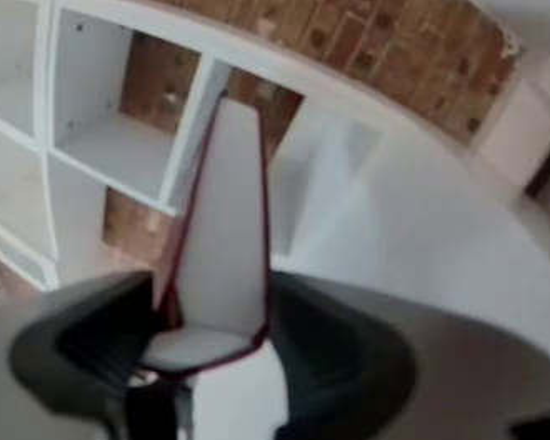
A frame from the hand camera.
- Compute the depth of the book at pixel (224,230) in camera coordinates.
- 108 millimetres
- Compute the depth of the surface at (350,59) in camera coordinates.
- 382 millimetres
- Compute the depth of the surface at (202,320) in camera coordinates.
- 90 millimetres
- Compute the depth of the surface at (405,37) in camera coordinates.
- 370 millimetres
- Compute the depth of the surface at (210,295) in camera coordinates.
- 96 millimetres
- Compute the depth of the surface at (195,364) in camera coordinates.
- 108 millimetres
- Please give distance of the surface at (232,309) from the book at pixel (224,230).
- 32 millimetres
